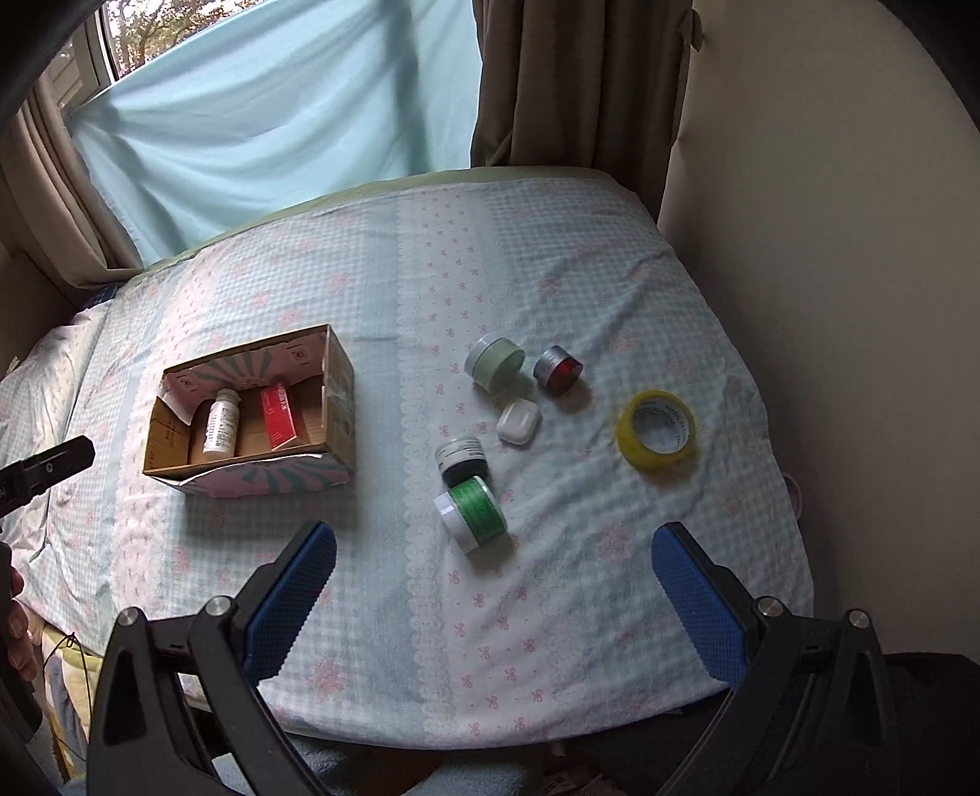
> A bar sliding in from the right side of the image would reach which one last, the yellow tape roll or the white lid at <453, 523>? Format: JSON
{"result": "the white lid"}
> Someone sees this photo reflected in a mirror. Which half, left or right, should they look at to find the yellow tape roll? Format: JSON
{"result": "left"}
